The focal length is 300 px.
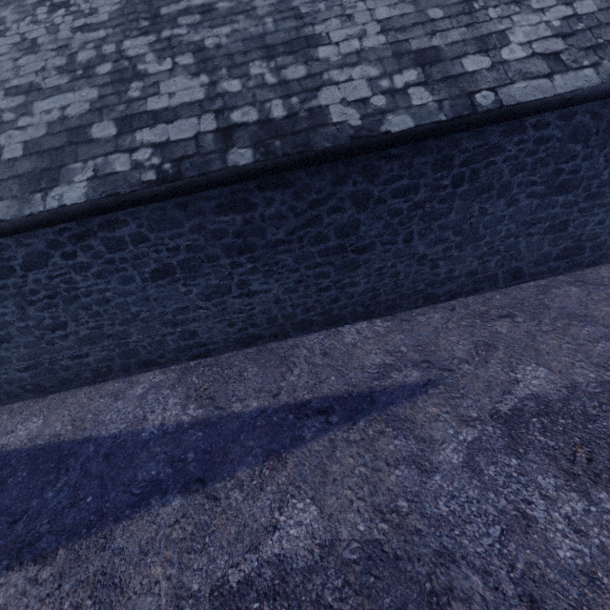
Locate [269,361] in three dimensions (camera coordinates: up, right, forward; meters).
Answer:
(-0.94, -0.59, 5.06)

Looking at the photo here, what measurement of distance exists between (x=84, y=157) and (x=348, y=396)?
185 inches

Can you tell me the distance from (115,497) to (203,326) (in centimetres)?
250

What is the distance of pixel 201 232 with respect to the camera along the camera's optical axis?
4316 millimetres

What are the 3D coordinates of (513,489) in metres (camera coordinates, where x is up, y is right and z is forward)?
(-1.75, 1.97, 2.89)

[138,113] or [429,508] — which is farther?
[138,113]

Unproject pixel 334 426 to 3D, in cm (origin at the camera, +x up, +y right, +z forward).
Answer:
(-152, 36, 382)

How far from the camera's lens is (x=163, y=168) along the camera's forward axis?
3.86 m

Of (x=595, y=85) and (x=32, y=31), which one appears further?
(x=32, y=31)

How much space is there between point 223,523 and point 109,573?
1.13m

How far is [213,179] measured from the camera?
12.5ft

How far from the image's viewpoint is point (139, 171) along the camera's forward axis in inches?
152

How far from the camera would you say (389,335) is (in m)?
5.05

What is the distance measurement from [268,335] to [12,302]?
381 cm

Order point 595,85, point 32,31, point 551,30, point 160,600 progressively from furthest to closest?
point 32,31 > point 551,30 > point 595,85 > point 160,600

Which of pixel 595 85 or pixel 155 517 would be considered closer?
pixel 155 517

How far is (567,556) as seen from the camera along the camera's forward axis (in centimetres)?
244

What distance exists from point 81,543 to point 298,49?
659cm

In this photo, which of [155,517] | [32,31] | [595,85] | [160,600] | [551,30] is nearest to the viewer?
[160,600]

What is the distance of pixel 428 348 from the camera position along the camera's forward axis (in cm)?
463

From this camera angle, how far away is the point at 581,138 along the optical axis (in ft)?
14.2

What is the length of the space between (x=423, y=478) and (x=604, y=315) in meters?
3.85

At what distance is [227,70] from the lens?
13.9 ft
